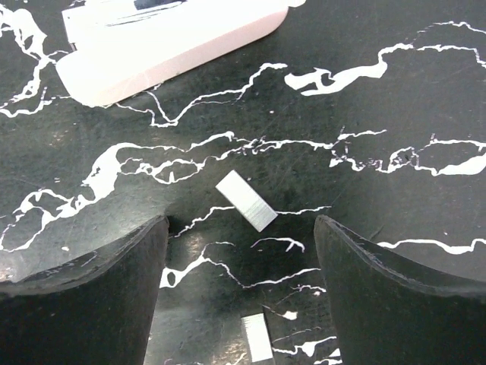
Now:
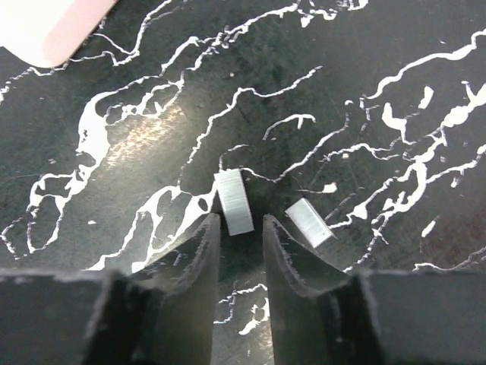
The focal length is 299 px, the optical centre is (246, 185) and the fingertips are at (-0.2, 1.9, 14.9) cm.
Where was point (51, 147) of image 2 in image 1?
[62, 168]
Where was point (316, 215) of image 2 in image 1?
[267, 333]
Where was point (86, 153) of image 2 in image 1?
[90, 187]
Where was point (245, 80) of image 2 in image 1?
[258, 188]
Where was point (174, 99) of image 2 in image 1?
[188, 177]
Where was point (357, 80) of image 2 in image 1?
[356, 232]
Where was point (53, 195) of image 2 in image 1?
[43, 210]
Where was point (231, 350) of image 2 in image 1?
out of view
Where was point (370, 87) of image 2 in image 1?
[365, 244]
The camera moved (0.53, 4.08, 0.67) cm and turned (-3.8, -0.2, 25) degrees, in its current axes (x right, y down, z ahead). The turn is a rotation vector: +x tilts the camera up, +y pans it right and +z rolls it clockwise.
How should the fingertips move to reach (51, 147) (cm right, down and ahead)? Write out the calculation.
Same point in image 1: (62, 168)
Lens distortion: small
Corrected for the turn = (62, 168) rotated by (3.8, 0.2, -25) degrees = (70, 228)
Disparity in y = 228 - 147 = 81 px
Pixels from centre = 228 - 185 = 43 px
Depth = (focal length × move down - pixels from centre × move ahead) / disparity = (299 × 4.08 - 43 × 0.67) / 81 = (1219.92 - 28.81) / 81 = 1191.11 / 81 = 14.7 cm
Right of the camera = (x - centre x) × depth / focal length = (51 - 246) × 14.7 / 299 = -9.6 cm
Down from the camera = (y - centre y) × depth / focal length = (147 - 185) × 14.7 / 299 = -1.9 cm
Offset = (right, down, depth) - fingertips = (-9.6, -1.9, 14.7) - (-0.2, 1.9, 14.9) = (-9.4, -3.8, -0.2) cm
Between the fingers? no
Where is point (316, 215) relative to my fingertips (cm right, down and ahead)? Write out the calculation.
Same point in image 1: (267, 333)
Lens distortion: small
Corrected for the turn = (267, 333) rotated by (3.8, 0.2, -25) degrees = (322, 288)
Disparity in y = 288 - 215 = 73 px
Pixels from centre = 288 - 185 = 103 px
Depth = (focal length × move down - pixels from centre × move ahead) / disparity = (299 × 4.08 - 103 × 0.67) / 73 = (1219.92 - 69.01) / 73 = 1150.91 / 73 = 15.8 cm
Right of the camera = (x - centre x) × depth / focal length = (316 - 246) × 15.8 / 299 = 3.7 cm
Down from the camera = (y - centre y) × depth / focal length = (215 - 185) × 15.8 / 299 = 1.6 cm
Offset = (right, down, depth) - fingertips = (3.7, 1.6, 15.8) - (-0.2, 1.9, 14.9) = (3.9, -0.3, 0.9) cm
Between the fingers? maybe
